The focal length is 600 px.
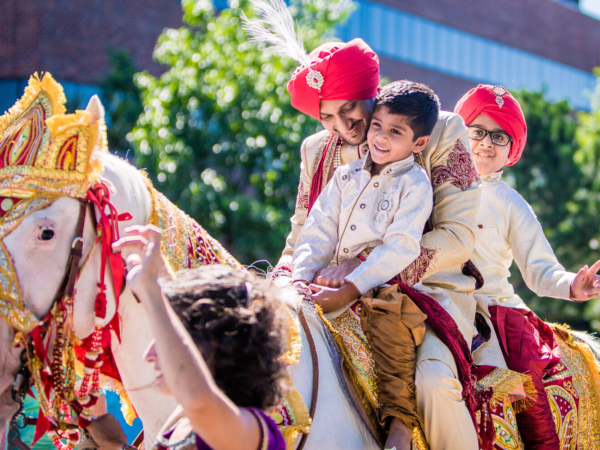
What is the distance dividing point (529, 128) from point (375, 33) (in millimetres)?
7489

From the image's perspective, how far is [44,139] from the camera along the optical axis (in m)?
2.02

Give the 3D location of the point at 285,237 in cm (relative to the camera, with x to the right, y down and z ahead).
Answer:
(-23, 19, 935)

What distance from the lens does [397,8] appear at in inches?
958

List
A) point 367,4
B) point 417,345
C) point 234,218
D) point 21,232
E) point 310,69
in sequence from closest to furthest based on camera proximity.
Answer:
point 21,232
point 417,345
point 310,69
point 234,218
point 367,4

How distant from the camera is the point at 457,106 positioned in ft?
12.3

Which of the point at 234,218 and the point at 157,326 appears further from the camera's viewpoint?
the point at 234,218

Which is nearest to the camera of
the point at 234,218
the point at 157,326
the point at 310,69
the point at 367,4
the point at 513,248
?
the point at 157,326

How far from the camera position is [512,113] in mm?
3475

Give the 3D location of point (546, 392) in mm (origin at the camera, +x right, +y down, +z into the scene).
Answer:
(1213, 824, 2942)

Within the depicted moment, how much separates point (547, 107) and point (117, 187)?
1918 centimetres

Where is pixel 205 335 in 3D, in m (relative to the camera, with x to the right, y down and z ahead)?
(-0.23, 0.27, 1.50)

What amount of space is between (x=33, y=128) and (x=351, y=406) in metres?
1.45

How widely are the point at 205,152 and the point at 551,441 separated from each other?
311 inches

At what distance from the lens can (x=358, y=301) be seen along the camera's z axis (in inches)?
93.9

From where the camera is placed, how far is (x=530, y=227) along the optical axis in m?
3.43

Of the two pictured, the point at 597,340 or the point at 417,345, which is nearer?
the point at 417,345

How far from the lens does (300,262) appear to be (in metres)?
2.53

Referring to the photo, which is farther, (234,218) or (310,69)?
(234,218)

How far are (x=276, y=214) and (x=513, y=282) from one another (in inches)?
437

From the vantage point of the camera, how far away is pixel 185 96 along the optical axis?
1010cm

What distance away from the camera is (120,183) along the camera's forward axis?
215 centimetres

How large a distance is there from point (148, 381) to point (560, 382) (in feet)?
6.88
